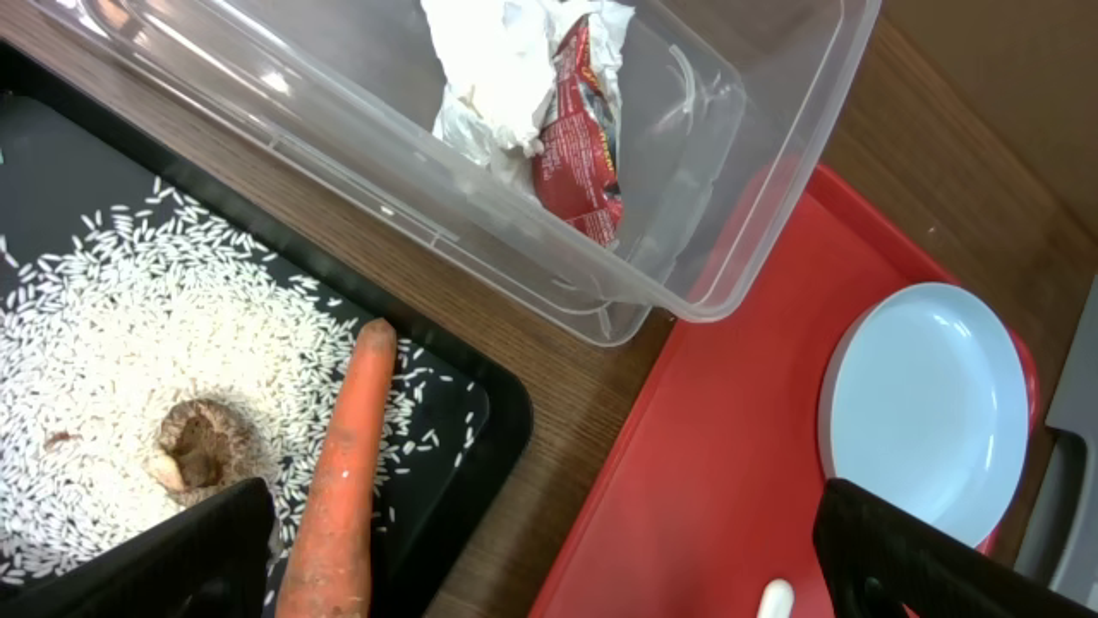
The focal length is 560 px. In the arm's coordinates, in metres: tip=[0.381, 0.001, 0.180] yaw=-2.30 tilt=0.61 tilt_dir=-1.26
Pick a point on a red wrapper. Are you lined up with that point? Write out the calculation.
Red wrapper: pixel (577, 189)
Spot straight below the gripper: (417, 400)
Offset right in the picture ≈ 0.063 m
Offset up in the picture ≈ 0.098 m
Picture right, in the arm's axes = (cos(yaw), sin(yaw)) = (cos(-2.30), sin(-2.30)) = (-0.666, -0.746)
Picture up, in the arm's axes = (-sin(yaw), cos(yaw)) = (0.746, -0.666)
Move = offset right × picture right + offset up × picture up = 0.063 × (-0.666, -0.746) + 0.098 × (0.746, -0.666) = (0.031, -0.112) m
Goal = tip + move = (0.381, 0.001) + (0.031, -0.112) = (0.412, -0.111) m
Distance to move = √(0.031² + (-0.112)²) = 0.116 m
Lined up (within 0.02 m)? 0.116 ≥ 0.02, so no
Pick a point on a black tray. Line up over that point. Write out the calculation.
Black tray: pixel (66, 139)
Spot straight below the gripper: (417, 400)
Offset right in the picture ≈ -0.145 m
Offset up in the picture ≈ 0.110 m
Picture right, in the arm's axes = (cos(yaw), sin(yaw)) = (cos(-2.30), sin(-2.30)) = (-0.666, -0.746)
Picture up, in the arm's axes = (-sin(yaw), cos(yaw)) = (0.746, -0.666)
Move = offset right × picture right + offset up × picture up = -0.145 × (-0.666, -0.746) + 0.110 × (0.746, -0.666) = (0.179, 0.035) m
Goal = tip + move = (0.381, 0.001) + (0.179, 0.035) = (0.560, 0.036) m
Distance to move = √(0.179² + 0.035²) = 0.182 m
Lined up before moving (within 0.02 m)? 0.182 ≥ 0.02, so no
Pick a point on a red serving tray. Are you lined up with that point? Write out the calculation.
Red serving tray: pixel (692, 529)
Spot straight below the gripper: (417, 400)
Offset right in the picture ≈ 0.159 m
Offset up in the picture ≈ -0.078 m
Picture right, in the arm's axes = (cos(yaw), sin(yaw)) = (cos(-2.30), sin(-2.30)) = (-0.666, -0.746)
Picture up, in the arm's axes = (-sin(yaw), cos(yaw)) = (0.746, -0.666)
Move = offset right × picture right + offset up × picture up = 0.159 × (-0.666, -0.746) + (-0.078) × (0.746, -0.666) = (-0.164, -0.067) m
Goal = tip + move = (0.381, 0.001) + (-0.164, -0.067) = (0.217, -0.066) m
Distance to move = √((-0.164)² + (-0.067)²) = 0.177 m
Lined up (within 0.02 m)? 0.177 ≥ 0.02, so no
